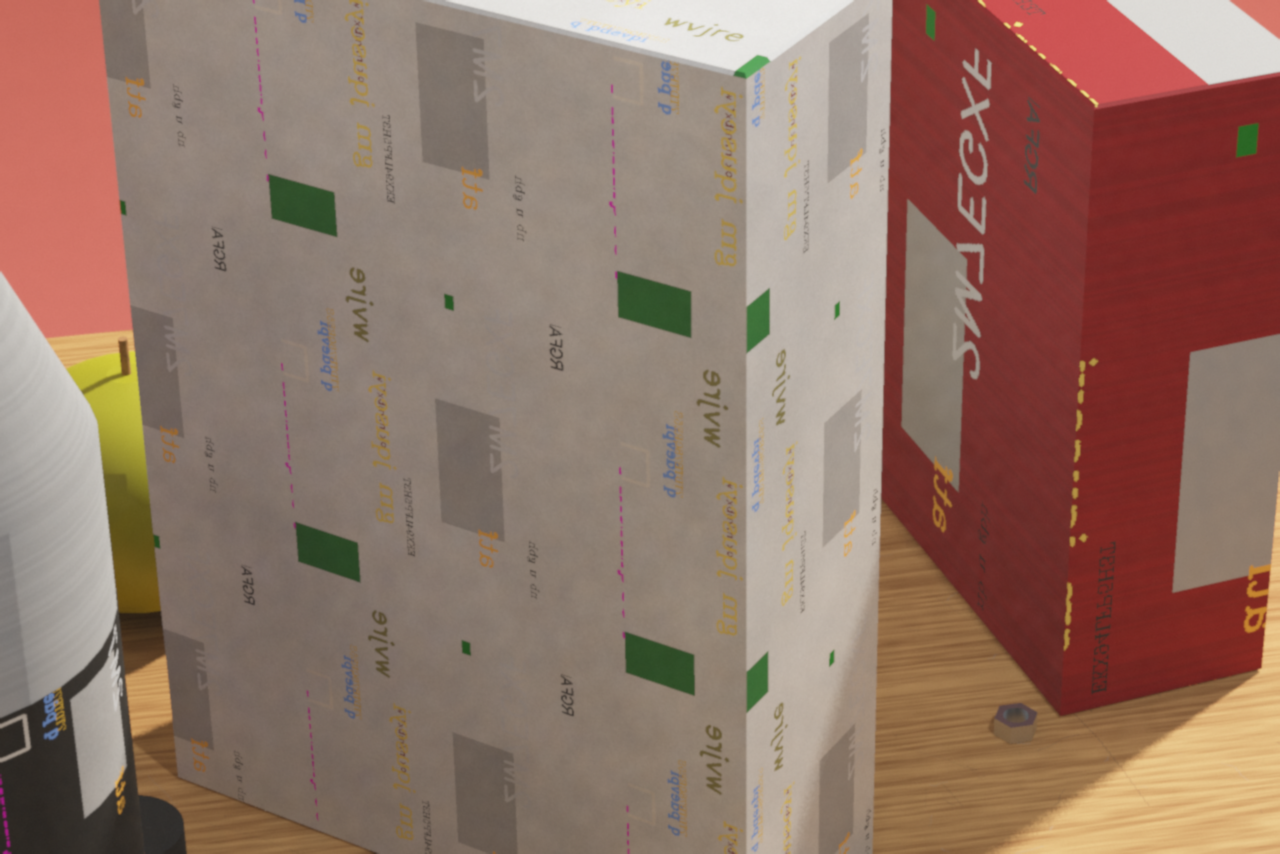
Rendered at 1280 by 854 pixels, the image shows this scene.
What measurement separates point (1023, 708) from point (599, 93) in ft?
0.804

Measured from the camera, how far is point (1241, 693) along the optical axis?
874 mm

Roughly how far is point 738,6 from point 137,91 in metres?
0.142

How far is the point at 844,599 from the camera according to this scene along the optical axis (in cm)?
76.6

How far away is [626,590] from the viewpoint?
0.740 m

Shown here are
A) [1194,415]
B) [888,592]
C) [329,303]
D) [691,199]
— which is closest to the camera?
[691,199]

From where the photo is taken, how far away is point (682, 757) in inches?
29.67

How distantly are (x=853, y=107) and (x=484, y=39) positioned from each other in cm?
7.6

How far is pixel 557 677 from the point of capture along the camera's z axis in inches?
30.04

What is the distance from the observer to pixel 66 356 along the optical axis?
1.031 metres

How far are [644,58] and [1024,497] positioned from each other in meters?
0.227

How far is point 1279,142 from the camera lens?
2.636ft

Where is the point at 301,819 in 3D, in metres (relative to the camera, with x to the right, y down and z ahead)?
(-0.080, 0.093, 0.831)

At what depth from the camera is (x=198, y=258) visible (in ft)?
2.507

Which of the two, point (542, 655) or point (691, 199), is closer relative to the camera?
point (691, 199)

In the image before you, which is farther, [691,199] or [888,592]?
[888,592]

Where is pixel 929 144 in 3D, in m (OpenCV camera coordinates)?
(0.072, -0.071, 0.874)

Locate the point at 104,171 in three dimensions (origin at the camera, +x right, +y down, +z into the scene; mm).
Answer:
(-419, -200, 2736)

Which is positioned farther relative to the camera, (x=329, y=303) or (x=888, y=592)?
(x=888, y=592)

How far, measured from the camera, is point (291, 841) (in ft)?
2.716

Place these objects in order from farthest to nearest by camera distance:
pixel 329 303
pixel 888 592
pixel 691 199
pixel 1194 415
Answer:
pixel 888 592
pixel 1194 415
pixel 329 303
pixel 691 199

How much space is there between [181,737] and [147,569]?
0.057 m

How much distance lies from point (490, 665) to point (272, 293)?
95mm
